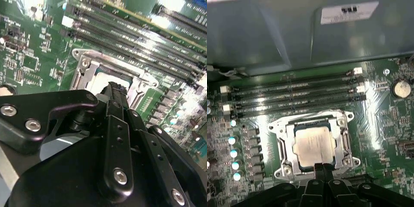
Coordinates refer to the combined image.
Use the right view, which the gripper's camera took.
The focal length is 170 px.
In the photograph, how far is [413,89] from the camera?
0.679 ft

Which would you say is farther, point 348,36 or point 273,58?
point 273,58

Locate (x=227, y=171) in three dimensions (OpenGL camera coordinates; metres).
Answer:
(-0.098, -0.080, -0.199)

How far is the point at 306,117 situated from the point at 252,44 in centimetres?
10.4

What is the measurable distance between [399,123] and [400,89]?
0.041m

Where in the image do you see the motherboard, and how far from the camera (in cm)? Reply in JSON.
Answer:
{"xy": [391, 116], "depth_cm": 20.5}

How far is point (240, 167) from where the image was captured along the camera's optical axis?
200 mm

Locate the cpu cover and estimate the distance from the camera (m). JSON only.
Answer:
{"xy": [344, 142], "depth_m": 0.198}

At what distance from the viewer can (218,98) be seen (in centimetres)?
20.1

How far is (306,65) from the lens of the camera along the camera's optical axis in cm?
19.5

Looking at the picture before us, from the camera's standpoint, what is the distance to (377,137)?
204mm

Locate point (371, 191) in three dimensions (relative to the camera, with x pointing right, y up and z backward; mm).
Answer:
(35, -51, -98)

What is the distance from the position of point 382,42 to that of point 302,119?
114 mm

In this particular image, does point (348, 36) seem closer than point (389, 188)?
Yes

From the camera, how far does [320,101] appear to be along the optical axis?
7.95 inches

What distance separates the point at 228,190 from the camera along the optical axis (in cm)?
19.9

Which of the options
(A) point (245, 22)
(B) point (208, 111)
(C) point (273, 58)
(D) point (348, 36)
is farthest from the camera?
(B) point (208, 111)

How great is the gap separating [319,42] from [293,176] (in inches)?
5.89

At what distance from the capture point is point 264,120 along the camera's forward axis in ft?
0.661
